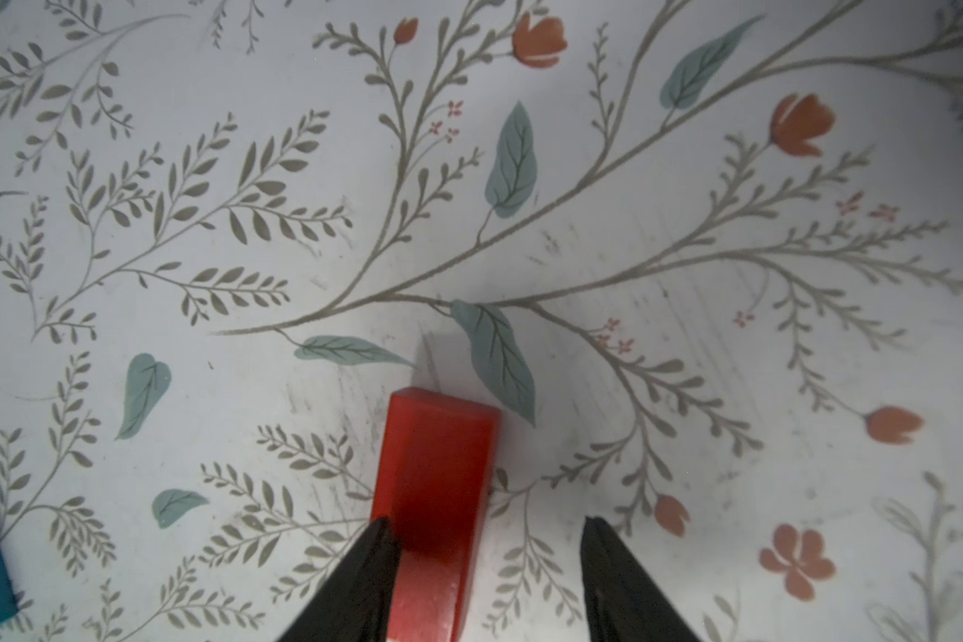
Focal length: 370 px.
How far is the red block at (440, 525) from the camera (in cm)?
10.0
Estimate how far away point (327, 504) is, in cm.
11.9
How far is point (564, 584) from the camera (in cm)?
10.7
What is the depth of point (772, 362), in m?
0.098
